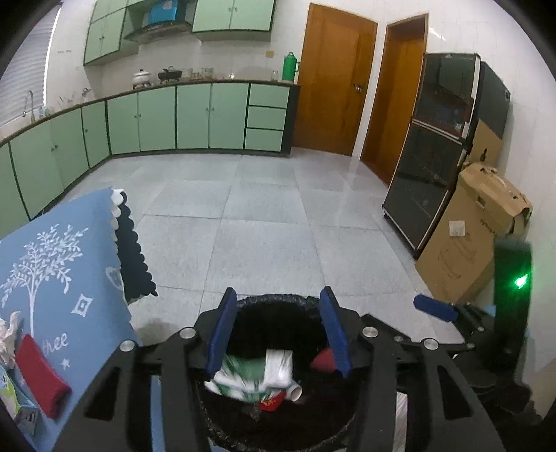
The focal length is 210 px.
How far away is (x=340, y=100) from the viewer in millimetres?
2126

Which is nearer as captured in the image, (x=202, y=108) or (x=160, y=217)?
(x=160, y=217)

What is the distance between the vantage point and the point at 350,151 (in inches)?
100.30

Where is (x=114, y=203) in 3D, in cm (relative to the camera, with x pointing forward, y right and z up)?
(30.5, -30.3, 6.0)

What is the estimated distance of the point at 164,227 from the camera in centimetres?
101.9

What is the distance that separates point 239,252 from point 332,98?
2.243 m

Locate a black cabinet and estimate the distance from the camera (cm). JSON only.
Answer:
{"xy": [434, 150], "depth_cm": 82.9}

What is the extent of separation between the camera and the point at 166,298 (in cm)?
70.3

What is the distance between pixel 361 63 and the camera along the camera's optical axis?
5.862 ft

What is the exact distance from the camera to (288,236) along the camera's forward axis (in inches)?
42.49

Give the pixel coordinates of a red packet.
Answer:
[42,376]

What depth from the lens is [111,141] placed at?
1.693 m

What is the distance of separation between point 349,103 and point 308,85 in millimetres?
557

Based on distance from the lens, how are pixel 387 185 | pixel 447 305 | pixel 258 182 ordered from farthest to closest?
pixel 387 185 → pixel 258 182 → pixel 447 305

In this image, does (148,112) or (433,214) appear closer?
(433,214)

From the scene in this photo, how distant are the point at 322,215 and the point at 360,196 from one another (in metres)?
0.530

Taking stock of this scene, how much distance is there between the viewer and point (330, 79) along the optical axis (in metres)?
1.954

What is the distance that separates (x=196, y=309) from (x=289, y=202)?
2.929ft

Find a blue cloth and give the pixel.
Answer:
(59, 250)

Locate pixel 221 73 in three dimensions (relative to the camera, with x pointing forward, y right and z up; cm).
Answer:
(183.0, -64.2, 185.0)
